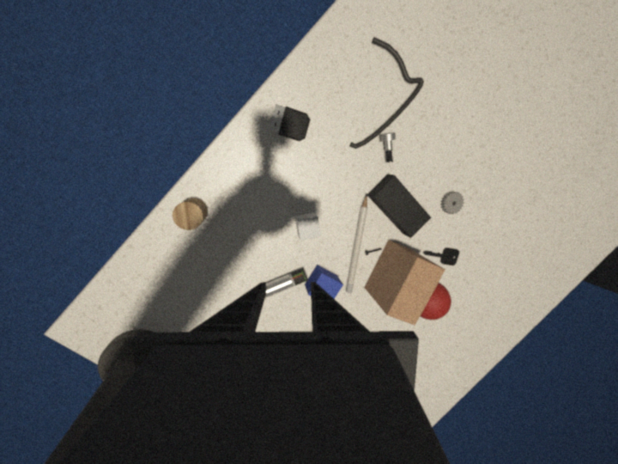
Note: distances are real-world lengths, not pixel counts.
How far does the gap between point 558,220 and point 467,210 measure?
0.535 ft

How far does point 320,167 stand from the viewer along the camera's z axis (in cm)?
38.1

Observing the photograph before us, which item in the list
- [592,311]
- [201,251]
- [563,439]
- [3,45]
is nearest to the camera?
[201,251]

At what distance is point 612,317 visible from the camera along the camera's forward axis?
1.49 m

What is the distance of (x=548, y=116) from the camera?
416 millimetres

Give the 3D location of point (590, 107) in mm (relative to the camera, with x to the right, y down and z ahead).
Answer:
(408, -180, 424)

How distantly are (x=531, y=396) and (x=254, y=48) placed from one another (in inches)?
81.21

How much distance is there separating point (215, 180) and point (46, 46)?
951mm

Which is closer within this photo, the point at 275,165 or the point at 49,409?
the point at 275,165

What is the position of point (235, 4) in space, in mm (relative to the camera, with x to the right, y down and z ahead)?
(-228, -707, 911)

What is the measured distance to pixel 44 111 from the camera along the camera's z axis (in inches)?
35.25

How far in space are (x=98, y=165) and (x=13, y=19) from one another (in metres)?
0.43

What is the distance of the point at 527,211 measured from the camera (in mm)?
448

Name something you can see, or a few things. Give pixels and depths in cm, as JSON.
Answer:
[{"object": "battery", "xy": [286, 282], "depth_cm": 39.1}, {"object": "pen", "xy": [357, 246], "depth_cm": 40.5}, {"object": "block", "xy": [307, 226], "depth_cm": 36.8}, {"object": "plug", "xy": [289, 123], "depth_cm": 35.4}, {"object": "box", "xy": [402, 282], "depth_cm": 35.0}, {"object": "cylinder", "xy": [190, 213], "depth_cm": 33.1}]

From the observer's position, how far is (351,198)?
39.7cm

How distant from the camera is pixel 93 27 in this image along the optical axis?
0.87 meters

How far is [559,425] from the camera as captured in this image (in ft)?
5.32

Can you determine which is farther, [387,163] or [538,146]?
[538,146]
